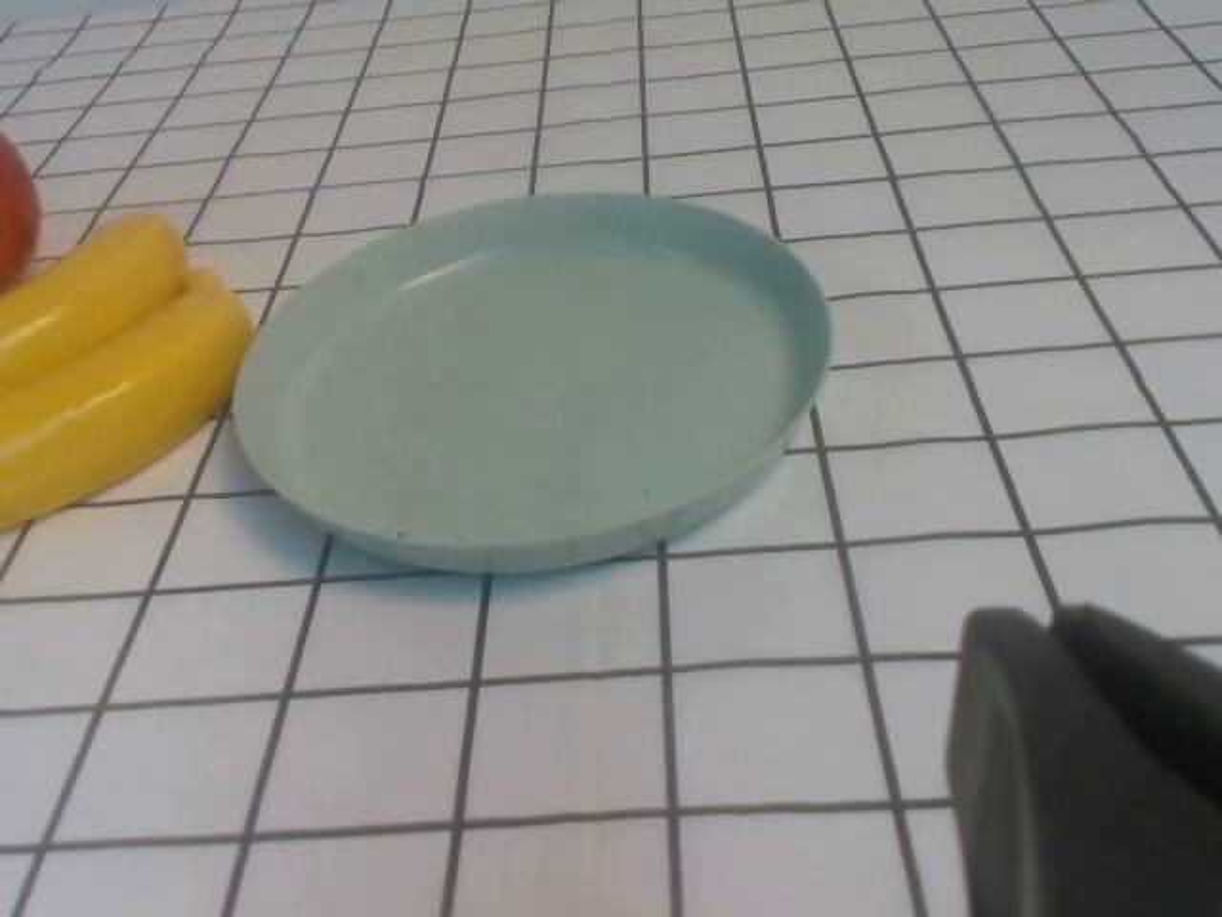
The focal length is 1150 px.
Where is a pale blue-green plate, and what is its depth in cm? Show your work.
Pixel: (535, 384)
Edges: (236, 421), (831, 347)
Size in the image = √((831 − 236)² + (421 − 347)²) = 600 px
True size ≈ 18.8 cm
Depth = focal length × true size / size in the image = 1150 × 18.8 / 600 = 36.0 cm
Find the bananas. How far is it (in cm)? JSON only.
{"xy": [105, 362], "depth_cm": 36.8}
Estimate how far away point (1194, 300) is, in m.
0.387
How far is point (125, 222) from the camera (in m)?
0.410
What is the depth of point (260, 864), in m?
0.261
